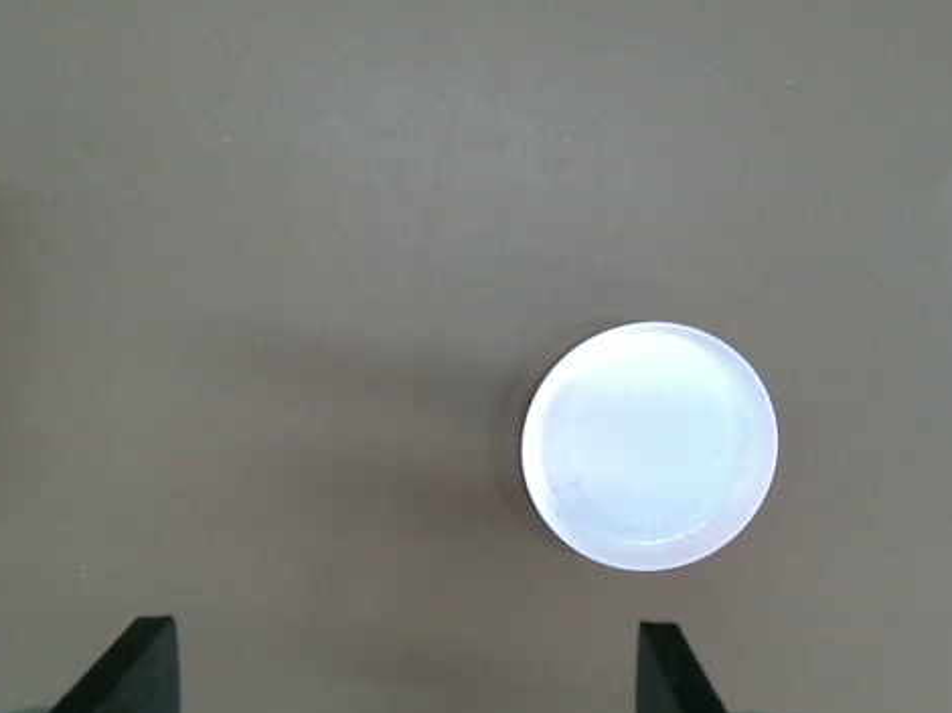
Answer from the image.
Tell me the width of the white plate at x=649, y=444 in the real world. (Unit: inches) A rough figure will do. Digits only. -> 7
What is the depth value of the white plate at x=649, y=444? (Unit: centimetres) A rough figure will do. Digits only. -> 58
